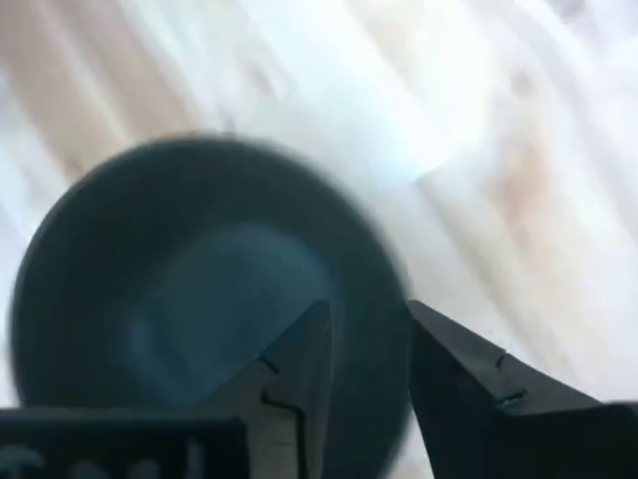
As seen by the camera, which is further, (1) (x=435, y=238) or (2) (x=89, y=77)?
(2) (x=89, y=77)

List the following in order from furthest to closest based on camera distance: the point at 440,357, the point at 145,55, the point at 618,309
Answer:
the point at 145,55 > the point at 618,309 > the point at 440,357

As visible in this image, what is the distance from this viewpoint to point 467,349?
0.08 meters

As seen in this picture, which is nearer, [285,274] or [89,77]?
[285,274]

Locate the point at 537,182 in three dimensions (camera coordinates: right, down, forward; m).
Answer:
(0.103, -0.027, 0.202)

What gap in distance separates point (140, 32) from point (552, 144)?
0.22m

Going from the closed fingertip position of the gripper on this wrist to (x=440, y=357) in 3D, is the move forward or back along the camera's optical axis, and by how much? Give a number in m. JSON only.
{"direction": "back", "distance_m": 0.030}

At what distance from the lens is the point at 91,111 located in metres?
0.23

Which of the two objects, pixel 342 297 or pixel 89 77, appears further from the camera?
pixel 89 77

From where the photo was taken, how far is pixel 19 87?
240mm

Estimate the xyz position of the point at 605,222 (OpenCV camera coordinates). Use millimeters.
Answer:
(133, -8, 197)

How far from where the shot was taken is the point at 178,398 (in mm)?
207

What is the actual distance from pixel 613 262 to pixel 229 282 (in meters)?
0.18

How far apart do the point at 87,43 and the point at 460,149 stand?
0.673 feet

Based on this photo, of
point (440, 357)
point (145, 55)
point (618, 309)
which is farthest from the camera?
point (145, 55)

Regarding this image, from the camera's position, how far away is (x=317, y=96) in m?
0.22

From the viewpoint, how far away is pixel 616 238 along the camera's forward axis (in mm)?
197

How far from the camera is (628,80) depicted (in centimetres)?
19.5

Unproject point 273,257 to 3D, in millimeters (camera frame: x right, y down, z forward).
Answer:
(-22, 9, 209)

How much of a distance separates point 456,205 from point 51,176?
21.6cm

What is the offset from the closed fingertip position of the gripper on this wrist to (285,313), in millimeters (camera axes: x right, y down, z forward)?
(-28, 17, 101)

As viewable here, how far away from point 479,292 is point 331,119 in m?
0.11

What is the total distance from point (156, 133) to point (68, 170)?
0.179ft

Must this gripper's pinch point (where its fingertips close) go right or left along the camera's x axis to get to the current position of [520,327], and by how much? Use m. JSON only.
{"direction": "right", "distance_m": 0.084}

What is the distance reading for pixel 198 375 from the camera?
20.9 cm

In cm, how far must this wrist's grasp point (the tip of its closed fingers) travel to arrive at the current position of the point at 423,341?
2.3

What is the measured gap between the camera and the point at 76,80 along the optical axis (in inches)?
9.26
